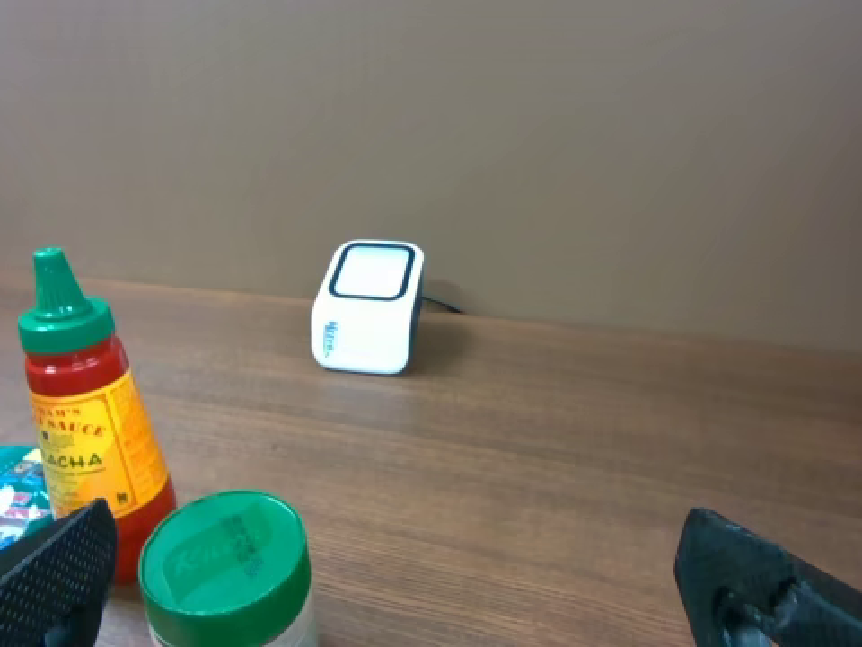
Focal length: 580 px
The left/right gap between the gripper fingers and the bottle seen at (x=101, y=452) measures 145mm left.
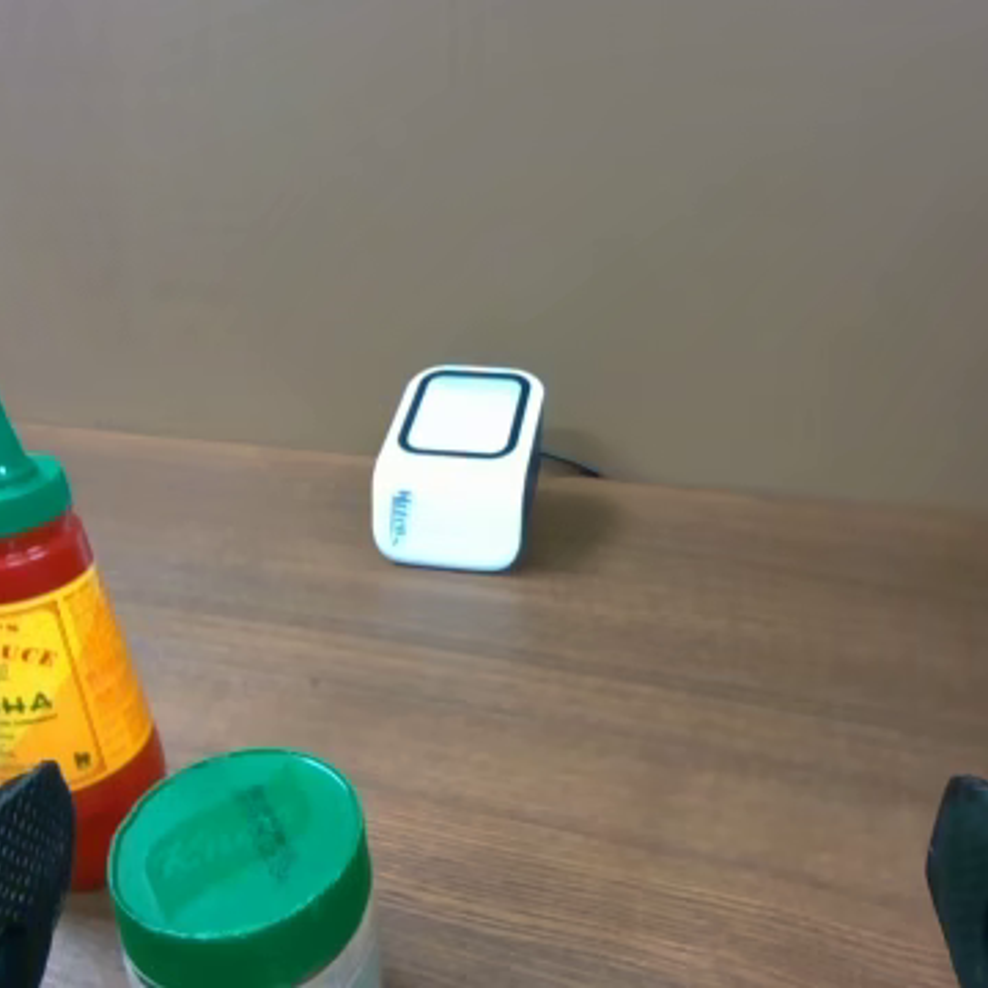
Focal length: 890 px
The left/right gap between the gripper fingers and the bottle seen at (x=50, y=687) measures 144mm left.
